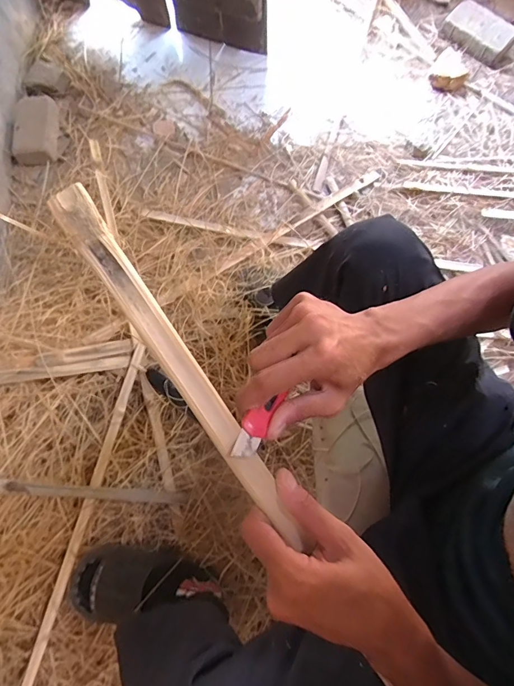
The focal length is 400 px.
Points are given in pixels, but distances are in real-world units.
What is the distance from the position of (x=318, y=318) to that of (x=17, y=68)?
145.2 cm

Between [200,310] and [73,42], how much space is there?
1123mm

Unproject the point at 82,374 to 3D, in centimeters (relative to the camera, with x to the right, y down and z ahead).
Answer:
(-35.9, 6.4, 81.5)

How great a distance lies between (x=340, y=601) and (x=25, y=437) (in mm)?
683

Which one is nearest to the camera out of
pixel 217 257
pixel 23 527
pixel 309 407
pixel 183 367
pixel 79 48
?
pixel 183 367

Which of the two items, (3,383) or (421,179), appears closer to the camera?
(3,383)

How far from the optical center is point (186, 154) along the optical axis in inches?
45.42

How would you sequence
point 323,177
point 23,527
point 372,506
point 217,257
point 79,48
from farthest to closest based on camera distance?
1. point 79,48
2. point 323,177
3. point 217,257
4. point 23,527
5. point 372,506

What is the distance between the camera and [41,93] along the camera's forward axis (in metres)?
1.21

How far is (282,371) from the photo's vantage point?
291mm

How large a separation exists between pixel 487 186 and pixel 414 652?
1141 mm

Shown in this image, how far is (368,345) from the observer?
0.34 m

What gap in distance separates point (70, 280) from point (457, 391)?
36.43 inches

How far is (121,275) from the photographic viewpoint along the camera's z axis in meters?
0.26

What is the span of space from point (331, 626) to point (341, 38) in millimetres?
1736

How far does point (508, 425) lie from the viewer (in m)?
0.52

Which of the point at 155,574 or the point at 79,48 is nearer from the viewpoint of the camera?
the point at 155,574

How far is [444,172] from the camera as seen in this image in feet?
3.59

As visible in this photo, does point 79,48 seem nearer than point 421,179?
No

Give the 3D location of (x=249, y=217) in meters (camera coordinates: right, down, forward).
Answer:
(-0.021, -0.349, 1.099)

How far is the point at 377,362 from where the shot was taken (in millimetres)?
351

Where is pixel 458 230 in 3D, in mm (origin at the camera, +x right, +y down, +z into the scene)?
(530, -296, 1040)

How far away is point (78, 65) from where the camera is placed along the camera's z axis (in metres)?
1.31
